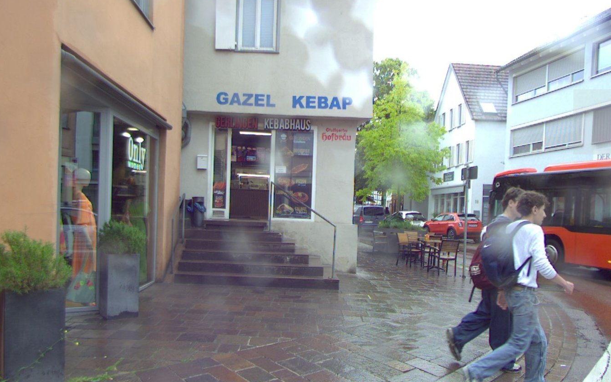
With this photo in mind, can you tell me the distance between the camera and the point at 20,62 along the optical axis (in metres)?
3.76

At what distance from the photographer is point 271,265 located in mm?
8368

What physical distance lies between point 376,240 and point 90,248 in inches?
424

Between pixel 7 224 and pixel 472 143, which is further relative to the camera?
pixel 472 143

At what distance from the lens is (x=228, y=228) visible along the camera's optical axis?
922 cm

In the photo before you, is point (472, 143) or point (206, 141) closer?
point (206, 141)

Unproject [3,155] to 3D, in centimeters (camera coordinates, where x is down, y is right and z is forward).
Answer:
(-28, -243, 356)

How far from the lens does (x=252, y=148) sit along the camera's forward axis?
14.5 meters

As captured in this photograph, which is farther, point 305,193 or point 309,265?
point 305,193

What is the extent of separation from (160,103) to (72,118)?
2.40 m

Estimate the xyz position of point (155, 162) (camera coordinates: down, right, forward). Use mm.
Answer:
(-488, -2725, 8058)

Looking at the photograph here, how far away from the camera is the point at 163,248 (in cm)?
816

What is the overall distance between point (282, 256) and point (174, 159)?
2.81m

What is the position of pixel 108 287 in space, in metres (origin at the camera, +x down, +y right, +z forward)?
(1.17, -2.50, 5.54)

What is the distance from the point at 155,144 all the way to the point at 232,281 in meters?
2.75

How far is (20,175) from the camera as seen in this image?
12.4 feet

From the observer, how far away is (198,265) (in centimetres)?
835

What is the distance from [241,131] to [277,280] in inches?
231

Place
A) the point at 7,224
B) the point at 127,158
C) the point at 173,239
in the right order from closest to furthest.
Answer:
the point at 7,224 < the point at 127,158 < the point at 173,239

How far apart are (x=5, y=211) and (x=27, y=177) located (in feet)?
1.41

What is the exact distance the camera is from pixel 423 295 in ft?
25.4

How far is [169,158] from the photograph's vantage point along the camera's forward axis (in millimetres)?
8452

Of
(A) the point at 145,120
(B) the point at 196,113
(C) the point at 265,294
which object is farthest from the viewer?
(B) the point at 196,113
